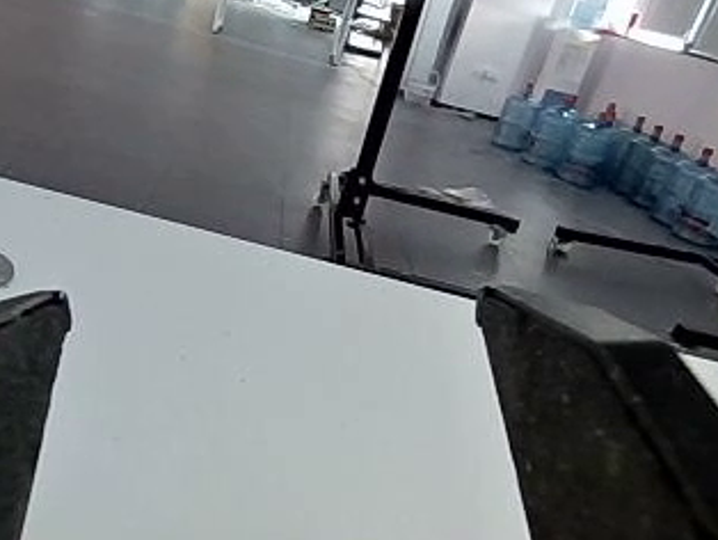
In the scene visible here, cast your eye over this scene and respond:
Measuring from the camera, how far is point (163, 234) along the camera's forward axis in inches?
17.20

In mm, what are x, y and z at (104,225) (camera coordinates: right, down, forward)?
(-161, -28, 420)

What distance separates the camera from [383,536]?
10.51 inches

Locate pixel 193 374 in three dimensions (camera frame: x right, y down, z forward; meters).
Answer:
(-0.077, 0.049, 0.315)

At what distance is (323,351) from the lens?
14.57 inches

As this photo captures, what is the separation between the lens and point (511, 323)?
3.86 inches

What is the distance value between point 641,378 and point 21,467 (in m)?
0.07

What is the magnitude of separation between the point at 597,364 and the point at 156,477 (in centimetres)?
21.5

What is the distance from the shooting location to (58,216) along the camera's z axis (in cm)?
41.3

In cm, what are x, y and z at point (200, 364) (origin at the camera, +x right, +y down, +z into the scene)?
(-7.6, 4.6, 32.4)

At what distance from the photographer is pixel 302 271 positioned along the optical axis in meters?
0.45

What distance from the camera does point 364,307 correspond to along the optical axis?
16.88 inches

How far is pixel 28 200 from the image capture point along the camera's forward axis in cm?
42.2

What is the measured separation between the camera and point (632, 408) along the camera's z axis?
0.233 ft
